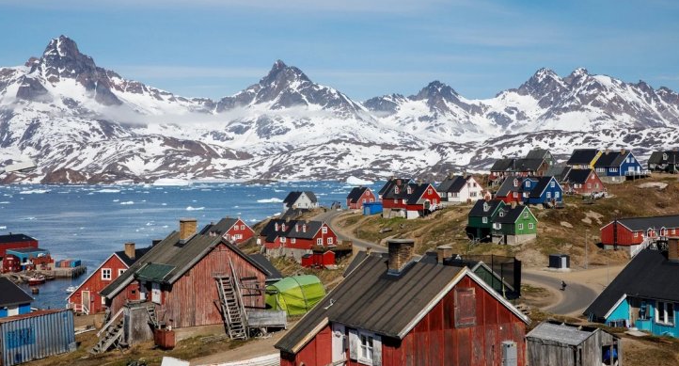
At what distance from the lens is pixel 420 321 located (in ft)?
94.0

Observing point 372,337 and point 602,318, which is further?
point 602,318

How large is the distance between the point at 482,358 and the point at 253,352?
559 inches

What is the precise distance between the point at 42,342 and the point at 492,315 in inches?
1165

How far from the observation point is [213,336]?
1822 inches

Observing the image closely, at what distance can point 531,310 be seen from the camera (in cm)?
4991

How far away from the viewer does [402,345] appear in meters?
28.4

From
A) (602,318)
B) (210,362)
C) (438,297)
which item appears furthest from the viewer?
(602,318)

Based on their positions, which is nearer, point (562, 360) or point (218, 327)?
point (562, 360)

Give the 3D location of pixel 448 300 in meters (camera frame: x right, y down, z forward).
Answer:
(3.97, 4.29, 29.27)

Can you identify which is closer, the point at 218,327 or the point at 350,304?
the point at 350,304

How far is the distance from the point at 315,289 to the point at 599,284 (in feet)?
87.1

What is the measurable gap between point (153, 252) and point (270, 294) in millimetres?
8618

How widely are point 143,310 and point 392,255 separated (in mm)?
21009

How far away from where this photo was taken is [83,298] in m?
74.5

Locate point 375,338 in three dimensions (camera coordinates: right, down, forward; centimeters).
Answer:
(133, 569, 2941)

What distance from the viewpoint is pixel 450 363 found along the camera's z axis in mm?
29424

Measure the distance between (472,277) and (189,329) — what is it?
22511 millimetres

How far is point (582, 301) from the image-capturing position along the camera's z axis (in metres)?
59.2

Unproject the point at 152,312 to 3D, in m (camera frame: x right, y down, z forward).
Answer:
(-10.98, 7.63, 47.31)

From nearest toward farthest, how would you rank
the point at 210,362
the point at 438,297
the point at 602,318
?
the point at 438,297 < the point at 210,362 < the point at 602,318

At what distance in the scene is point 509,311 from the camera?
3075 cm

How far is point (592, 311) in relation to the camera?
47469 millimetres
